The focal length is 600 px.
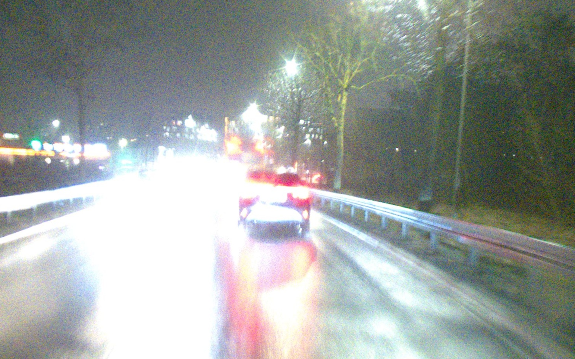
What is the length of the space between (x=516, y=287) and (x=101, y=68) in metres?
22.7

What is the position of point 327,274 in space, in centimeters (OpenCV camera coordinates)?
(58, 131, 873)

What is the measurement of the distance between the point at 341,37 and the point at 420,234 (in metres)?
12.8

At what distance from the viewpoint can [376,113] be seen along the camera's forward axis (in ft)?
140

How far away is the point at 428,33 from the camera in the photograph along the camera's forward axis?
1427 centimetres

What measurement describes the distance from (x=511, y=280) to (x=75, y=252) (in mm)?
7407

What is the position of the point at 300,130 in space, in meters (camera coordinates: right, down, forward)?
(0.83, -2.98, 38.54)

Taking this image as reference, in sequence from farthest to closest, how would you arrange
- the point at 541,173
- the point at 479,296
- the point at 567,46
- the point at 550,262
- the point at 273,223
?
the point at 567,46 > the point at 541,173 > the point at 273,223 > the point at 479,296 > the point at 550,262

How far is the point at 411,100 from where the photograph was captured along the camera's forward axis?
58.7 metres

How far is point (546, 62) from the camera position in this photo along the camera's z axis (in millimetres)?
36934

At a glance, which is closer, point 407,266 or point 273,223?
point 407,266

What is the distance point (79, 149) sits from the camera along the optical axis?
25.0 meters

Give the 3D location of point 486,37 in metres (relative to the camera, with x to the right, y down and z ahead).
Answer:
(4.65, -3.18, 13.97)

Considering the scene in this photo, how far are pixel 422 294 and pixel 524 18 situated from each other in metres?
7.60

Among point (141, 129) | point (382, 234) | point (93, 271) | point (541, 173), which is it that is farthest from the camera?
point (141, 129)

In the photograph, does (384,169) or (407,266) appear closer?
(407,266)

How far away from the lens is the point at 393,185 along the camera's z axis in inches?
1586

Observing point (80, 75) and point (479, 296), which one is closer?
point (479, 296)

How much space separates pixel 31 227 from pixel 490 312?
11.3m

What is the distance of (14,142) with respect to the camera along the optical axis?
41.2m

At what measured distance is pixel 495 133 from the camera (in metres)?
35.0

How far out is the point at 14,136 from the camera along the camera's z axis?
4153 cm

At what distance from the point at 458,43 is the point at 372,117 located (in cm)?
2709
